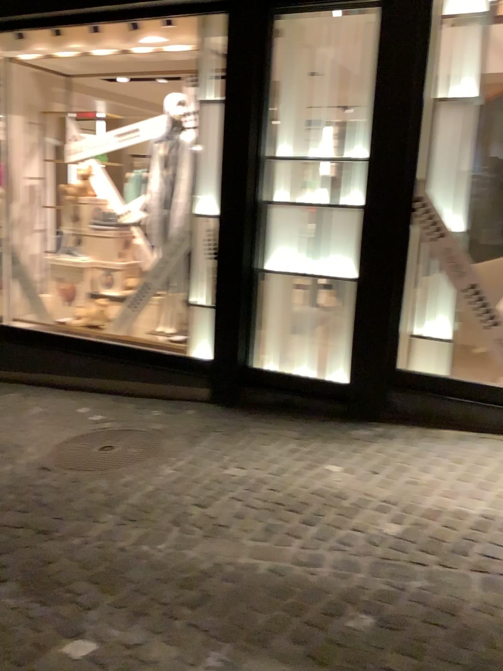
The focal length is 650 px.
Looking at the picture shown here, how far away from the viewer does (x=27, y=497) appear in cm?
327

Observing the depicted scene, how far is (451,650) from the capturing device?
6.76 ft

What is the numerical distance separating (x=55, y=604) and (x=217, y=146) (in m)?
3.03

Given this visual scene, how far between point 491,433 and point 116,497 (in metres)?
2.20

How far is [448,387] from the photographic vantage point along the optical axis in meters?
4.07

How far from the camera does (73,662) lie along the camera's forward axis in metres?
2.01

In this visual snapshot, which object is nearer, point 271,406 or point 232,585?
point 232,585

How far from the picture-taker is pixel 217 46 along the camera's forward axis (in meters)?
4.21

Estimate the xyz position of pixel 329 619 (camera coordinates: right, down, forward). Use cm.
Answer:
(26, 95, 223)

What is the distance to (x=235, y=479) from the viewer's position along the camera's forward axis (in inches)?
135

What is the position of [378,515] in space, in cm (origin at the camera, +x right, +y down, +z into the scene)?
(57, 81, 297)

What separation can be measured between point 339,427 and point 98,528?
1.72 meters

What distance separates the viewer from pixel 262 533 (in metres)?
2.85

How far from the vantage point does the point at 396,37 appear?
12.4ft

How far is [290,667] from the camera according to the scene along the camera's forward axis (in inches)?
78.4

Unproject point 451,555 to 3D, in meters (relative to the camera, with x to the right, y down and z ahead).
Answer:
(0.79, 0.87, 2.63)

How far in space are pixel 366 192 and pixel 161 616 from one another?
2.72m

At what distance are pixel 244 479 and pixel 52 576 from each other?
1.18 metres

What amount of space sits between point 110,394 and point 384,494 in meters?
2.48
